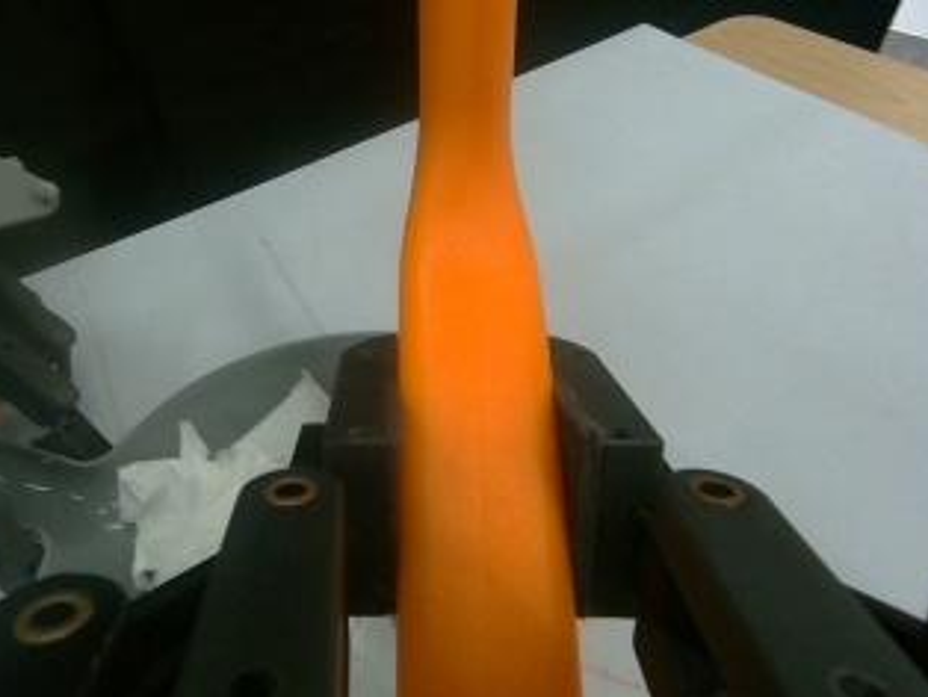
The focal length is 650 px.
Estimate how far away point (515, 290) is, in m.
0.095
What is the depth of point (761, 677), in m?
0.048
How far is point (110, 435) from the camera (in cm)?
26.4
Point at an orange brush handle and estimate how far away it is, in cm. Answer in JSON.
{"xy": [489, 627], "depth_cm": 7.4}
